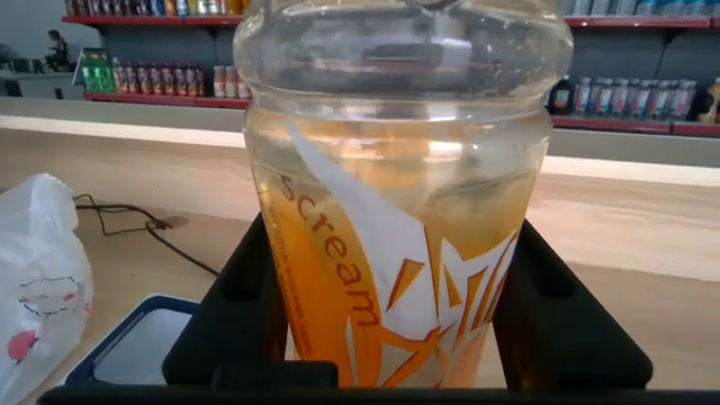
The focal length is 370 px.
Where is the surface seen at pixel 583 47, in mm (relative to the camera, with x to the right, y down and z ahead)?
(976, -690, 1612)

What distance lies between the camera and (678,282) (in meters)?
0.402

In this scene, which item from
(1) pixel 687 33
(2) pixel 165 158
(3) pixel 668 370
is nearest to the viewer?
(3) pixel 668 370

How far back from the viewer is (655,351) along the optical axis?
32.1cm

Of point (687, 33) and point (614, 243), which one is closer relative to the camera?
point (614, 243)

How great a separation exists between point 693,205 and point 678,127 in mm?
1467

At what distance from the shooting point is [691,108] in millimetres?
1483

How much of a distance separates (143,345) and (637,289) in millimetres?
463

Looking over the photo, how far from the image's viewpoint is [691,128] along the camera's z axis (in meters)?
1.450

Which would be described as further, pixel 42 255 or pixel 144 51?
pixel 144 51

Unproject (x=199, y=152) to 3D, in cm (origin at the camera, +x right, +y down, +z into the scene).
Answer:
(-22.0, -7.0, 50.0)

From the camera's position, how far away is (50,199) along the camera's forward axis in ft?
1.386

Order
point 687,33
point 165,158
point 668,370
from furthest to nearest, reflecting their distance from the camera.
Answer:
point 687,33
point 165,158
point 668,370

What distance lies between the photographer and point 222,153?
19.32 inches

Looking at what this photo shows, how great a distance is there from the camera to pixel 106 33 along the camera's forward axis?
2.016m

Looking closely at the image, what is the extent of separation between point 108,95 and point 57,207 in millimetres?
1843

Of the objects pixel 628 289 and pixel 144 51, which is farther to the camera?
pixel 144 51

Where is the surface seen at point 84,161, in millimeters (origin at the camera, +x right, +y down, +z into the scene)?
(-429, -67, 565)

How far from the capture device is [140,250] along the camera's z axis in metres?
0.468

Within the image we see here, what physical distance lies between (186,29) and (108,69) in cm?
43.4

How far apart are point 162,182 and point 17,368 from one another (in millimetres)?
310

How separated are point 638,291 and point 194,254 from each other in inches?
19.93

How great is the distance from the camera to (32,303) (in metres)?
0.320
